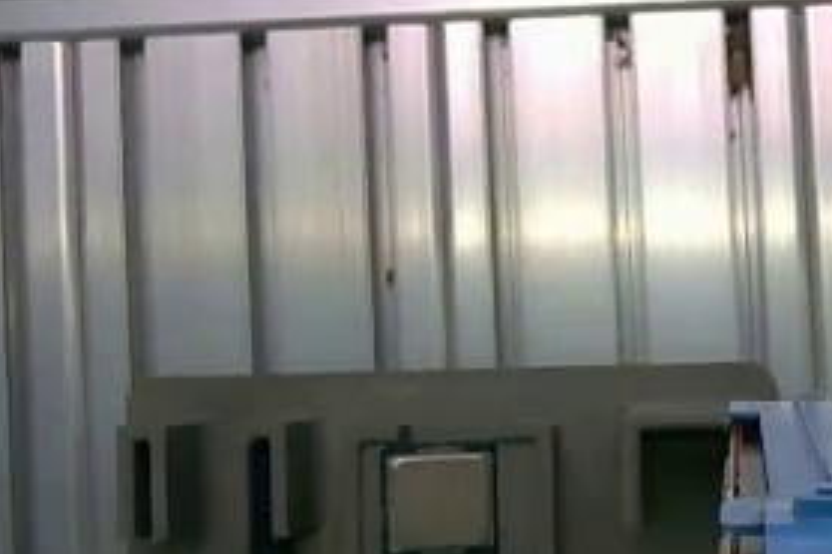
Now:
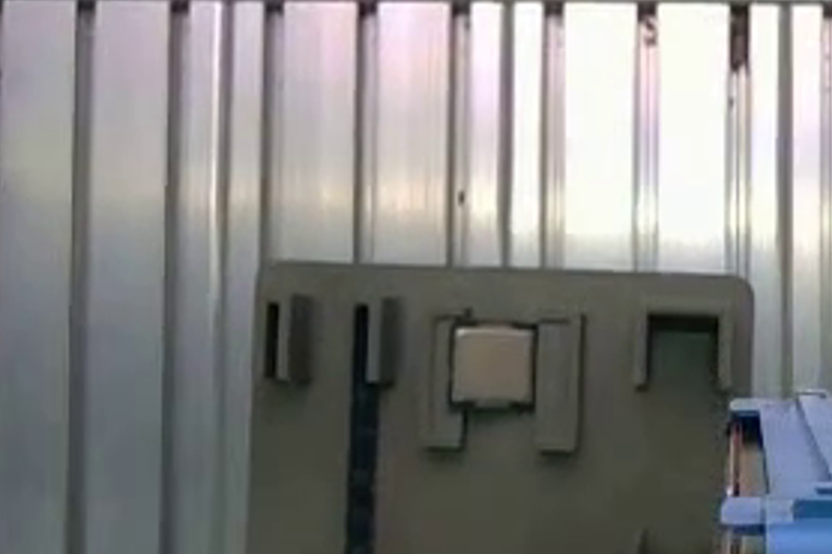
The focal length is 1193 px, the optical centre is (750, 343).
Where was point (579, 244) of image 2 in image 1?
[546, 334]
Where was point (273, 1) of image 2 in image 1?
[130, 38]
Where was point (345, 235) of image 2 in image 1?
[241, 338]
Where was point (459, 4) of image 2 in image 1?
[372, 29]
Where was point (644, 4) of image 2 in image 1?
[613, 15]
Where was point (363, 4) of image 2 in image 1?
[247, 35]
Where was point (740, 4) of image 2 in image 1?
[737, 9]
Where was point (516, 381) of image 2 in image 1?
[472, 521]
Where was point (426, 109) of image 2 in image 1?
[337, 168]
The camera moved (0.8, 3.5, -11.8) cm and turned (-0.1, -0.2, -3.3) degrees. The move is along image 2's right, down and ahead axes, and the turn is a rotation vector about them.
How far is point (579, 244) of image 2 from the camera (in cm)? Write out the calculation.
Match in image 1: (546, 334)
Lens distortion: small
Without the rotation = (546, 334) rotated by (0.1, 0.2, 3.3) degrees = (551, 320)
Parallax in y = 320 - 244 = 76 px
Pixels from centre = 320 - 343 = -23 px
Depth = (focal length × move down - pixels from centre × move ahead) / parallax = (1193 × 3.5 - (-23) × (-11.8)) / 76 = (4175.5 - 271.4) / 76 = 3904.1 / 76 = 51.4 cm
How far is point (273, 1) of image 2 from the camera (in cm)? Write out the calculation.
Match in image 1: (130, 38)
Lens distortion: small
Without the rotation = (130, 38) rotated by (0.1, 0.2, 3.3) degrees = (154, 1)
Parallax in x = 154 - 273 = -119 px
Pixels from centre = 154 - 750 = -596 px
Depth = (focal length × move right - pixels from centre × move ahead) / parallax = (1193 × 0.8 - (-596) × (-11.8)) / (-119) = (954.4 - 7032.8) / (-119) = -6078.4 / (-119) = 51.1 cm
